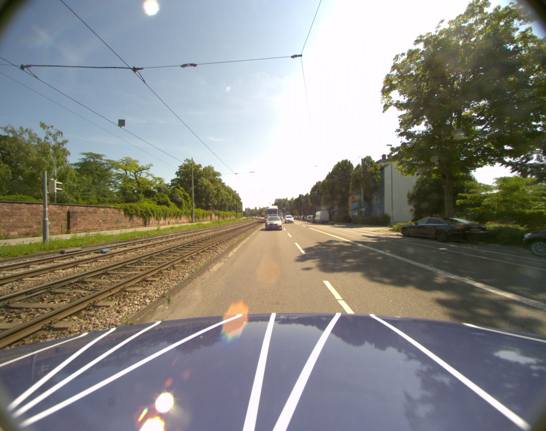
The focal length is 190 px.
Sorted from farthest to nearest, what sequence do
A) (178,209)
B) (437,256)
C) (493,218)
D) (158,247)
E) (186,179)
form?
(186,179) > (178,209) > (493,218) > (158,247) > (437,256)

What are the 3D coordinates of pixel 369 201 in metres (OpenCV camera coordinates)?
(15.62, -2.61, 31.51)

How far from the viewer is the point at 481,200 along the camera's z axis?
15500mm

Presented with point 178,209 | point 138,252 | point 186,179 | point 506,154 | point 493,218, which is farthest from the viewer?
point 186,179

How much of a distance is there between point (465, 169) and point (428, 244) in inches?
328

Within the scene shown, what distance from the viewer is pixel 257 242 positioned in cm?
1153

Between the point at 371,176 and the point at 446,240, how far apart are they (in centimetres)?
2046

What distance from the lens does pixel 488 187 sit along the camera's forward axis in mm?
15763

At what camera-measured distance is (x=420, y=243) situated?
11.3 meters

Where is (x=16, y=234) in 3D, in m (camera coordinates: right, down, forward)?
(-14.46, 0.97, 10.78)

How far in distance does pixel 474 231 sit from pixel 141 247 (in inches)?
697

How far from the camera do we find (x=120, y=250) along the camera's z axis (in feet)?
31.2

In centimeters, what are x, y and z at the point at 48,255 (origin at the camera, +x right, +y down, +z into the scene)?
(-869, 146, 740)

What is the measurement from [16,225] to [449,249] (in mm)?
23071

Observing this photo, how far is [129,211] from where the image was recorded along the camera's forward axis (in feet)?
61.6

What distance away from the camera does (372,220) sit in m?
30.5

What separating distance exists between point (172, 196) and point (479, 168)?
34.1 m

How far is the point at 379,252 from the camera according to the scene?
26.6 ft

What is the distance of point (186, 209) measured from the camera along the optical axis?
31943 millimetres

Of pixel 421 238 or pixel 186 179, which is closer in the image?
pixel 421 238

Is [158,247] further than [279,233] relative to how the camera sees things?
No

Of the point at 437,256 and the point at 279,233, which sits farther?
the point at 279,233

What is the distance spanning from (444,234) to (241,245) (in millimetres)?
11558
